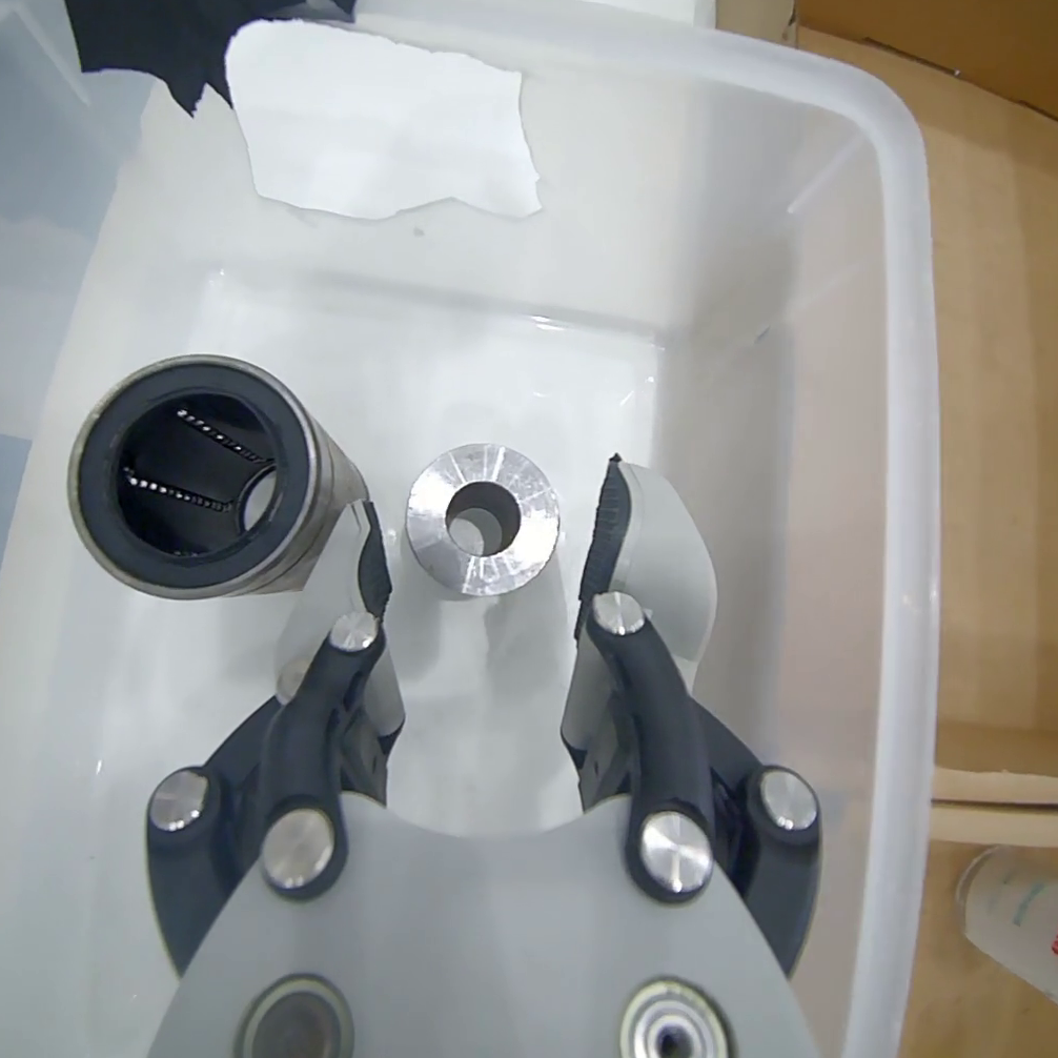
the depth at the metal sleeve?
12.6cm.
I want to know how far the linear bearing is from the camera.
13.7cm.
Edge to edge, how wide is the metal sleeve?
3.8cm.
